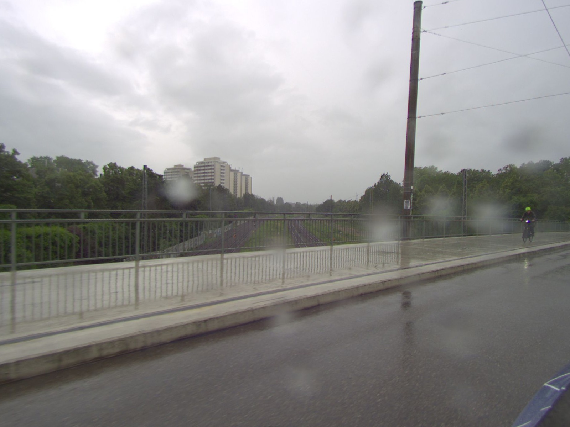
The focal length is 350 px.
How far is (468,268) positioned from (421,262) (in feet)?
5.10

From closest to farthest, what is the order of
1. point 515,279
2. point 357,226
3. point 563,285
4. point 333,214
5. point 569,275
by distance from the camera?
1. point 563,285
2. point 515,279
3. point 569,275
4. point 333,214
5. point 357,226

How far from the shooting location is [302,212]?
12.1 metres

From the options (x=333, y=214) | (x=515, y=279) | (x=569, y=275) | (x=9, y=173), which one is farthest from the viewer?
(x=9, y=173)

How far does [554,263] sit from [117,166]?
7445 centimetres

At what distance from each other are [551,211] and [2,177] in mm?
81275

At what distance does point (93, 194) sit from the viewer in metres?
61.5

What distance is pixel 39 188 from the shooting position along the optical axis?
50.7 meters

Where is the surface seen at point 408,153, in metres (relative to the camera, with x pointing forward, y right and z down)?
(17.57, 6.05, -2.83)

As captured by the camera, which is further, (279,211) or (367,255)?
(279,211)

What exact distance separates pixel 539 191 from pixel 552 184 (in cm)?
601

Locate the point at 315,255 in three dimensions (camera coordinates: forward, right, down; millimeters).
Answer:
(10158, 866, 1151)

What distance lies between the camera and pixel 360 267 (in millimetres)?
8397

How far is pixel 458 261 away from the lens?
998 centimetres

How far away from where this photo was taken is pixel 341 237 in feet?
44.7

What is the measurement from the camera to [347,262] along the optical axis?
9.09 meters

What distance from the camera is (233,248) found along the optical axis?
10.2 meters

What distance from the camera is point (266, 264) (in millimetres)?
8321

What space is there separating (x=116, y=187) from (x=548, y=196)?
82.0 m

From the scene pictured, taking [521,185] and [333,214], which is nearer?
[333,214]

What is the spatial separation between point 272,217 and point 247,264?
2.99 meters

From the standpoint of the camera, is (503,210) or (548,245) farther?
(503,210)

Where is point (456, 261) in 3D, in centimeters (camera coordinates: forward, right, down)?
(998, 472, 128)
